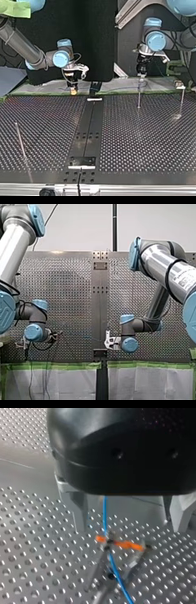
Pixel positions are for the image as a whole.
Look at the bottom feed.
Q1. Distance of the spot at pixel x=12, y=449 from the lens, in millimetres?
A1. 501 millimetres

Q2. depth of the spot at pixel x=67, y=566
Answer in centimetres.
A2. 33.2 centimetres

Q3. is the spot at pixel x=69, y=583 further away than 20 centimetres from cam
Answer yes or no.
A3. Yes

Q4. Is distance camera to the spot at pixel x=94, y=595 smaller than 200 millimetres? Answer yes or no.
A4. No

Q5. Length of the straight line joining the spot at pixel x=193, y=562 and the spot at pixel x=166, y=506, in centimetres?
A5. 13.0 centimetres

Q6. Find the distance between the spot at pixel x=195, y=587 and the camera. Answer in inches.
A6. 14.2 inches

